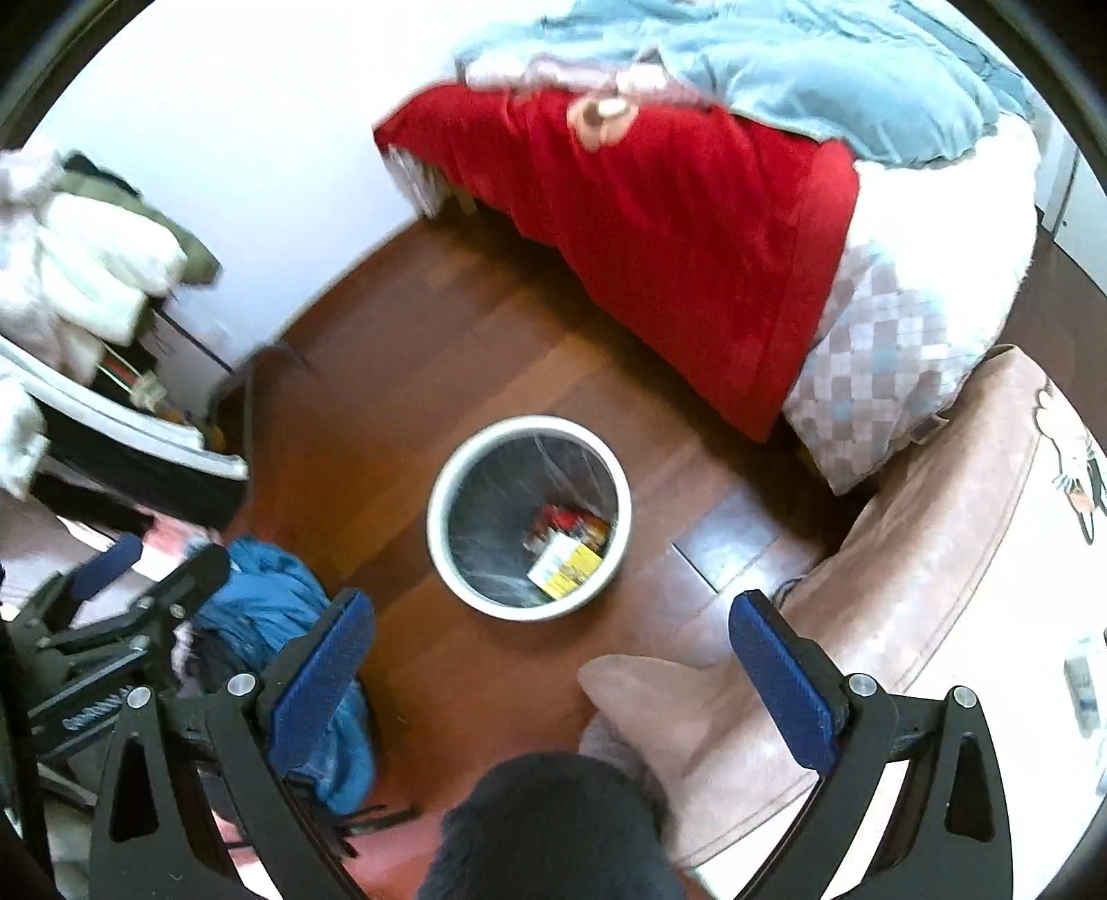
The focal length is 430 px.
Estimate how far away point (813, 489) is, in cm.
65.1
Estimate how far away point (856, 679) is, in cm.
6.2
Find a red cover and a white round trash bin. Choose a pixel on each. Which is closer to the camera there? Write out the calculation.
Red cover: pixel (705, 229), depth ≈ 43.0 cm
White round trash bin: pixel (524, 464), depth ≈ 60.5 cm
Compare the depths: 43.0 < 60.5
Closer: red cover
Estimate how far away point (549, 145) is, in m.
0.550
